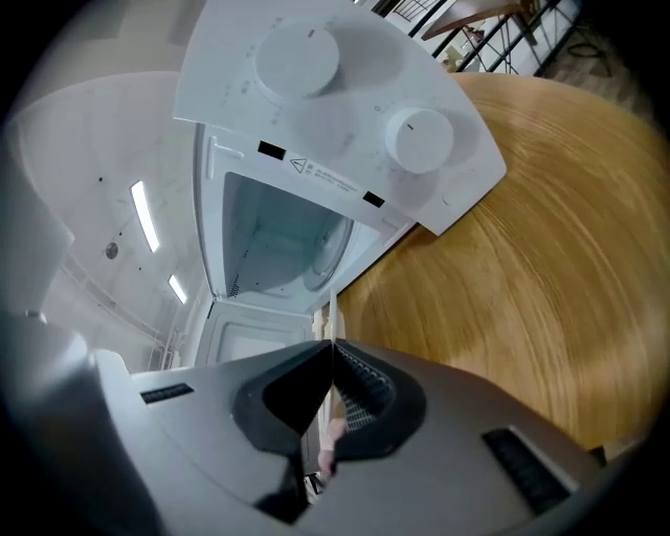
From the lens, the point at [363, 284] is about 270 mm away.
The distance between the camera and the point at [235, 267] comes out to 299 mm.
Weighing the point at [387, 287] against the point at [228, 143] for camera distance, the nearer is the point at [228, 143].
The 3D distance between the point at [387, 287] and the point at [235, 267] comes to 297 mm.
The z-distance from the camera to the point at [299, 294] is 393 mm.
